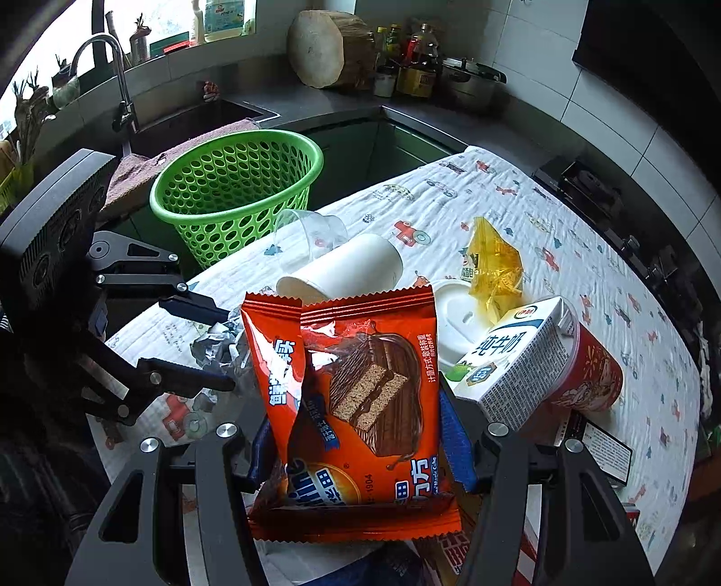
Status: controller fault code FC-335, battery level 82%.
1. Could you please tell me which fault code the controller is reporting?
FC-335
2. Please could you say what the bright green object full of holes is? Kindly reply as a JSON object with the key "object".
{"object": "plastic basket"}
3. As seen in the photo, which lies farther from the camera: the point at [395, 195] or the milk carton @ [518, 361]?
point at [395, 195]
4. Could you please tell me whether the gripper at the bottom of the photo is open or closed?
Closed on an object
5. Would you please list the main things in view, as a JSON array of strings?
["red snack package", "white paper cup", "clear plastic cup", "milk carton", "yellow wrapper", "red cup", "green basket", "patterned tablecloth", "sink", "faucet", "round wooden block", "bottles", "pot", "stove", "black grippers"]
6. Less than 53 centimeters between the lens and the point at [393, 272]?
Yes.
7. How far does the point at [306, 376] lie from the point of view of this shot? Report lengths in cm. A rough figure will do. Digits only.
10
